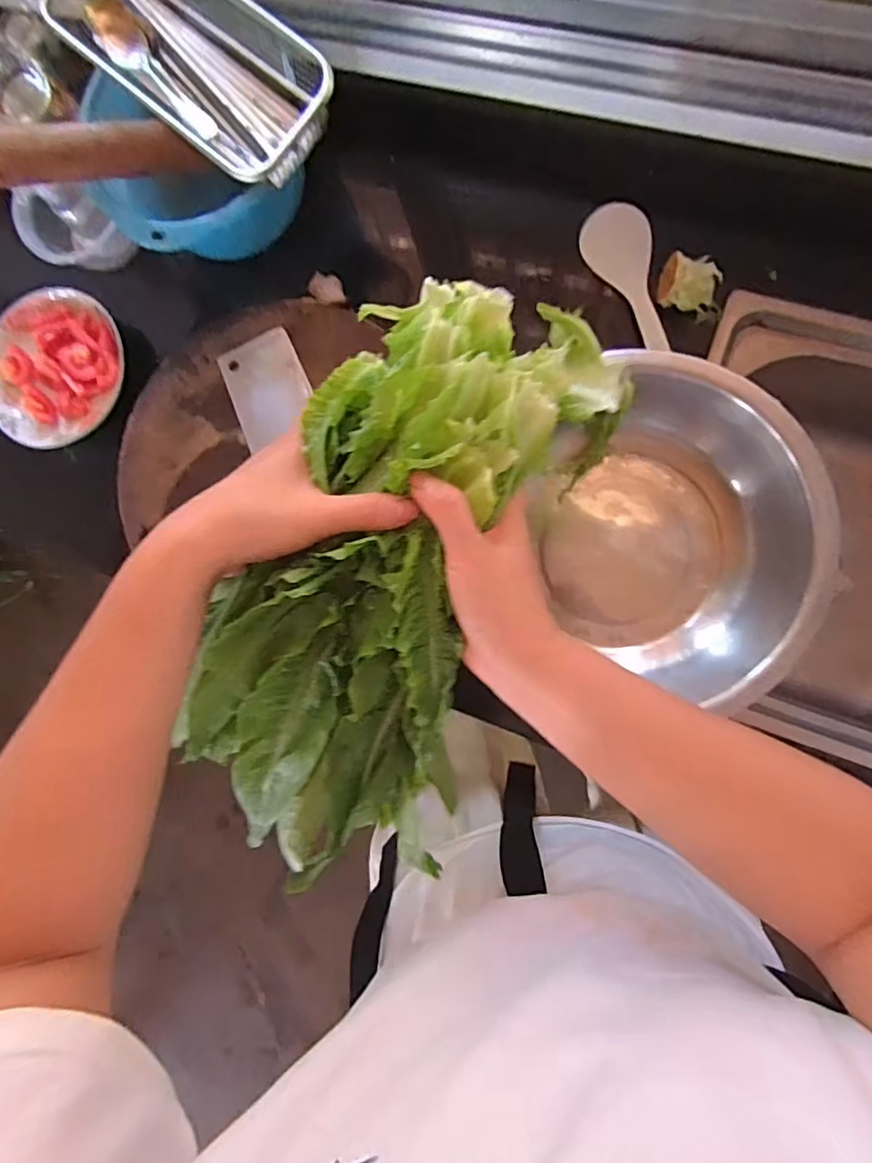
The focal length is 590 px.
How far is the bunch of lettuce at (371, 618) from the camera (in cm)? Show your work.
Endpoints: (551, 306), (295, 890)
Physical size ~ 38.3 cm
Size in pixels = sqrt((551 - 295)**2 + (890 - 306)**2) = 638 px
Depth = focal length * physical size / size in pixels = 590 * 38.3 / 638 = 35.4 cm
